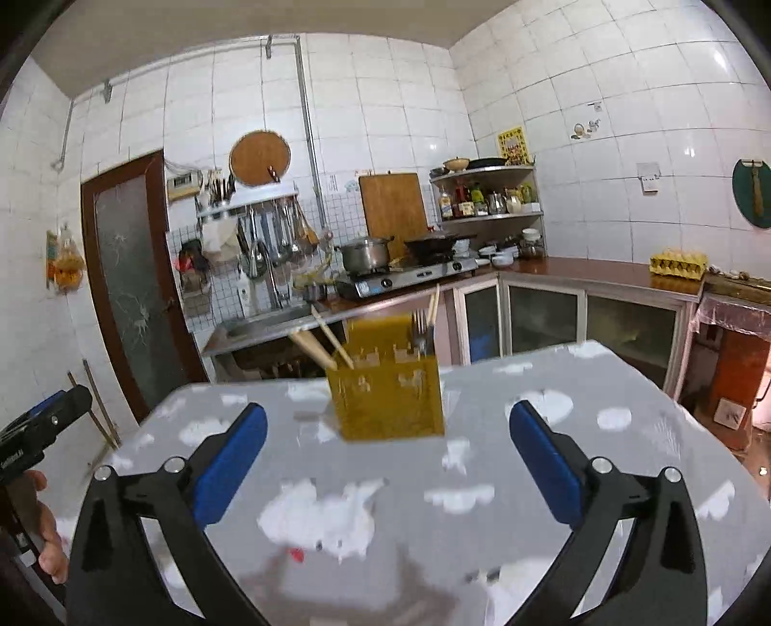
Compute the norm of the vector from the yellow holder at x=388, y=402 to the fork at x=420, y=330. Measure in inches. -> 4.5
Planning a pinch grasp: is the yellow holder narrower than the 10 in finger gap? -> yes
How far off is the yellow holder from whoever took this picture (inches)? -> 15.6
